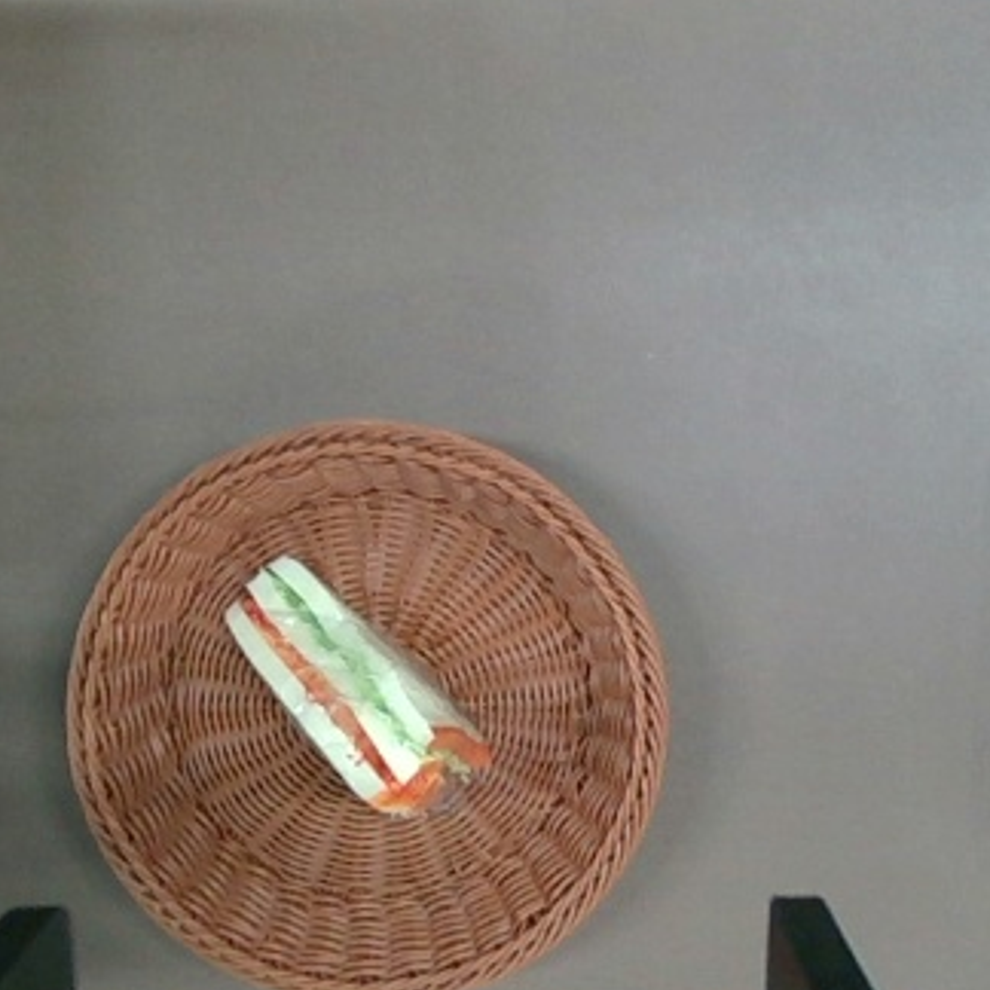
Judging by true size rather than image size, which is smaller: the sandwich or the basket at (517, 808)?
sandwich
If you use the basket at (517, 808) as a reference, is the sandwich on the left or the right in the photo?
left
